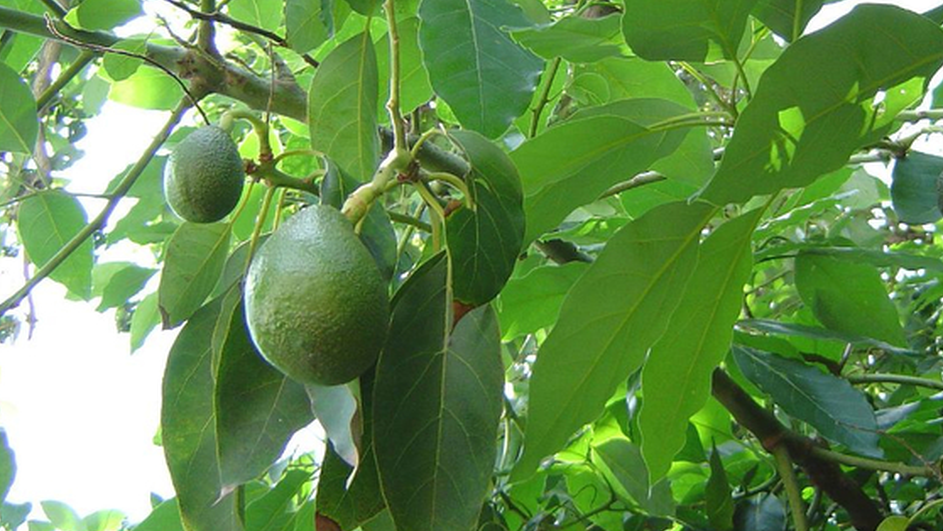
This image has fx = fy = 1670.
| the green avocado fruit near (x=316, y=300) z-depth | 843 millimetres. |
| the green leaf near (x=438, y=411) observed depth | 924 millimetres. |
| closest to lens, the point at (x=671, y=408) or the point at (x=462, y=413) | The point at (x=462, y=413). |
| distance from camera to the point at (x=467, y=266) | 941 millimetres. |
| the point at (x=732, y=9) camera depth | 1005 millimetres. |
